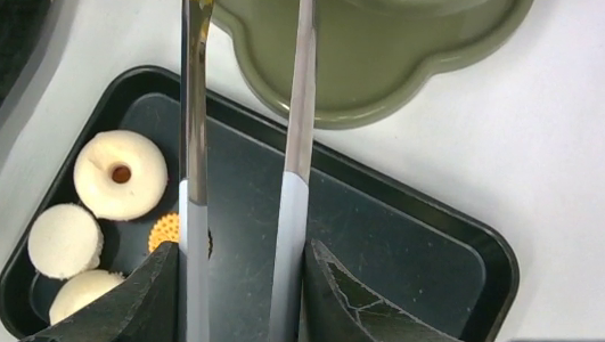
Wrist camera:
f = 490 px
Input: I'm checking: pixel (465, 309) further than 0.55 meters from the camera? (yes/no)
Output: no
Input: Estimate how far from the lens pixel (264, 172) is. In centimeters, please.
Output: Maybe 39.4 centimeters.
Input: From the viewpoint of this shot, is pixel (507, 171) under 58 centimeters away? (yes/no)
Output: yes
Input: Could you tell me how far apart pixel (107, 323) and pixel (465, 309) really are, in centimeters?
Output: Just about 33.5 centimeters.
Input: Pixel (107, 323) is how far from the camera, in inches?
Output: 3.2 inches, roughly.
